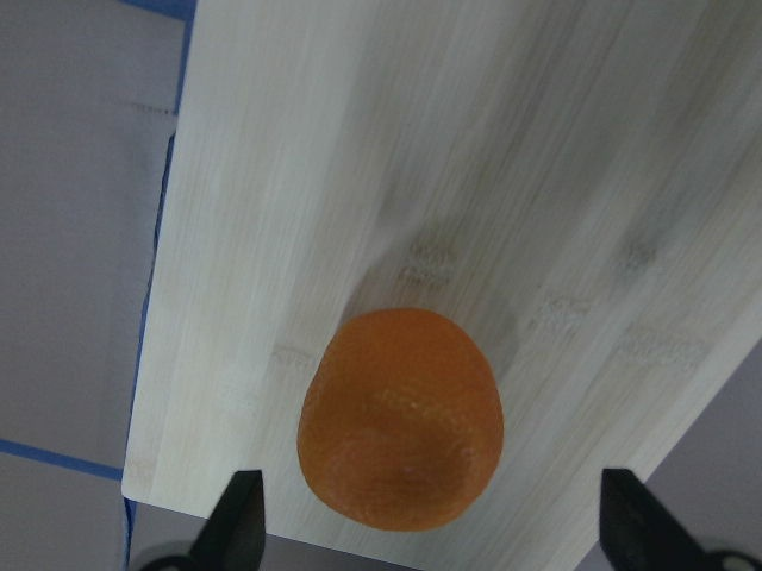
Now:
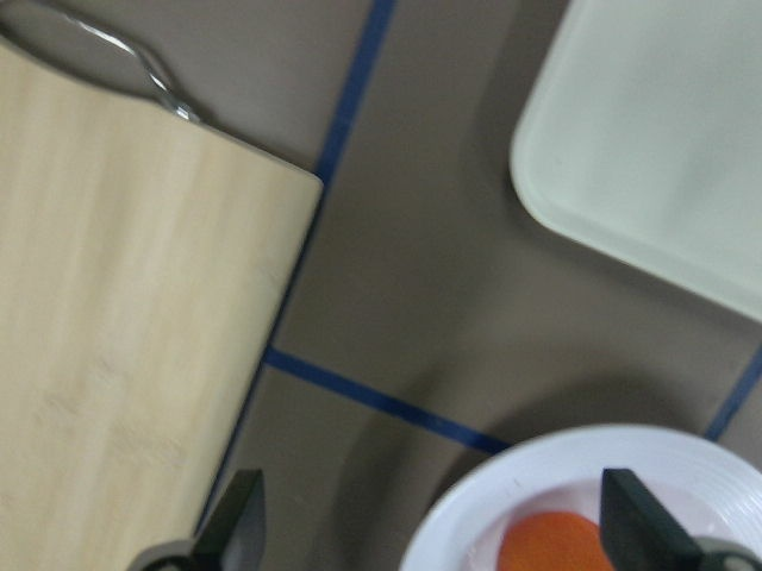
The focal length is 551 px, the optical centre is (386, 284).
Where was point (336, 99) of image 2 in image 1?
out of view
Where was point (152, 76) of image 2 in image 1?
out of view
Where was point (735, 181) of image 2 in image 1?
out of view
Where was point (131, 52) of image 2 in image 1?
out of view
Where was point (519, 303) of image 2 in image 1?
out of view
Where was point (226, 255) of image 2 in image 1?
out of view
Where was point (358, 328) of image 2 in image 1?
out of view
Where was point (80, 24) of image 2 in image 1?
out of view
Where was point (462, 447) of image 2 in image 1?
out of view
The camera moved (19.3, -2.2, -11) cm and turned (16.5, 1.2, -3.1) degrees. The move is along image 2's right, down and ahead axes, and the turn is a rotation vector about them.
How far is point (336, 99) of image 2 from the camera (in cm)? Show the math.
In image 1: out of view, so can't triangulate
Depth by eye ≈ 27.5 cm
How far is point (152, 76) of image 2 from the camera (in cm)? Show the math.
In image 1: out of view, so can't triangulate
Depth by eye ≈ 27.4 cm
